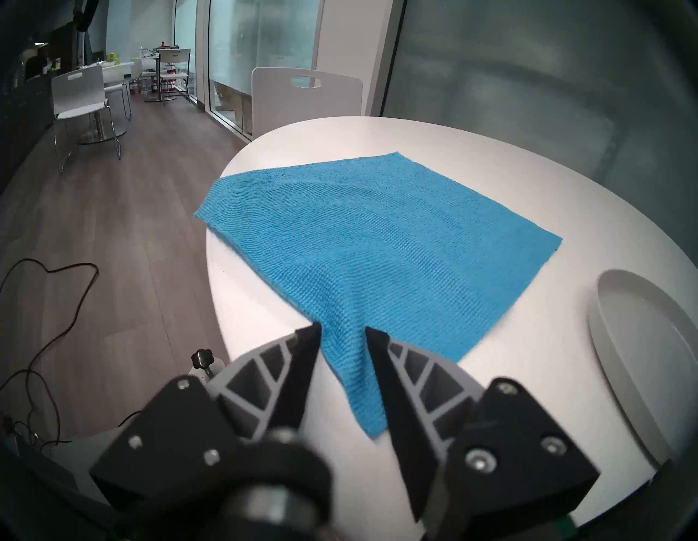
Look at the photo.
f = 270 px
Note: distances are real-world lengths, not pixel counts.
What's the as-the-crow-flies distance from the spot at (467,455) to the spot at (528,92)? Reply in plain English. Straight line: 105.7 centimetres.
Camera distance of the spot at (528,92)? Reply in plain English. Roughly 72.9 centimetres.
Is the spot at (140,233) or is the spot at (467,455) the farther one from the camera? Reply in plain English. The spot at (140,233) is more distant.
